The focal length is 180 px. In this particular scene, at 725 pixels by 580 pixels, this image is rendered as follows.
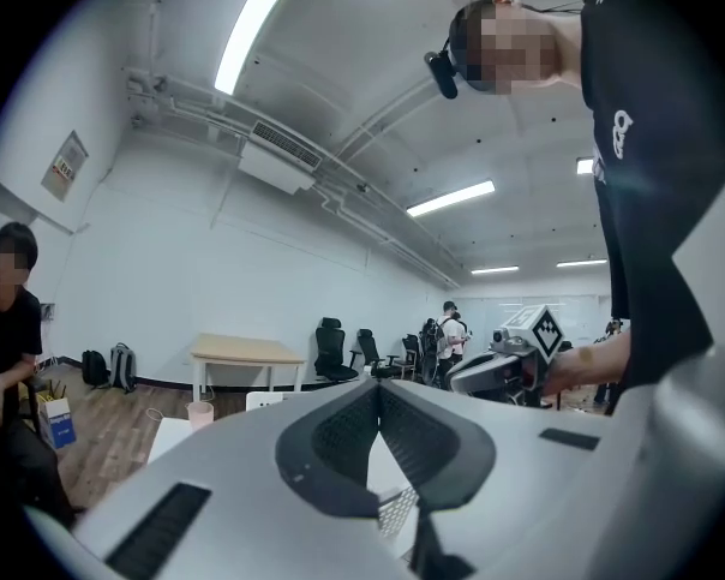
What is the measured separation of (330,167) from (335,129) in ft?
2.03

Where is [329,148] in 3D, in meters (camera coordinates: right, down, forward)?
(-0.495, -2.030, 2.212)

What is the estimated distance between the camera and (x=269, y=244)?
8.002ft

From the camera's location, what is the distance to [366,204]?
11.058 feet

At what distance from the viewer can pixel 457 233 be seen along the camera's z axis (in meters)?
4.20

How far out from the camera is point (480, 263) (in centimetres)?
510.7

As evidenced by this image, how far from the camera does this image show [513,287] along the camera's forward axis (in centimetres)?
440.4

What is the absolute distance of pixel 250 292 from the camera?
2248mm

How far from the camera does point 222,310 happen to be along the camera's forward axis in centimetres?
200.2

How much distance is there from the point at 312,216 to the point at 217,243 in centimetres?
151.1

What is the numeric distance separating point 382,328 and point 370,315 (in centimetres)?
47.2

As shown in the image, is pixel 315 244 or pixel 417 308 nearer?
pixel 315 244

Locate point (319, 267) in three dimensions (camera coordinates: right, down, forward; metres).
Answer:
(-0.707, -0.379, 2.964)

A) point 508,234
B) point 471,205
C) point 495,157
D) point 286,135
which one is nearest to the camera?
point 286,135

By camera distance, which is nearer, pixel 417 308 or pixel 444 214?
pixel 444 214

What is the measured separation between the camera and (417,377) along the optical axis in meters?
3.75

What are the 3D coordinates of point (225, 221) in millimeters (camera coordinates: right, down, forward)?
(-1831, -910, 2031)

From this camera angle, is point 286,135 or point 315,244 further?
point 315,244

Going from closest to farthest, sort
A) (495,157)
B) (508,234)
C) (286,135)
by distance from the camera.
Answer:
1. (286,135)
2. (495,157)
3. (508,234)

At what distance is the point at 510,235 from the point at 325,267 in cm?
450.6

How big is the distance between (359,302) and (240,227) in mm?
2332

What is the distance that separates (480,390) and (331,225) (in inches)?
129.93

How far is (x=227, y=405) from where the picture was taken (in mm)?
1610
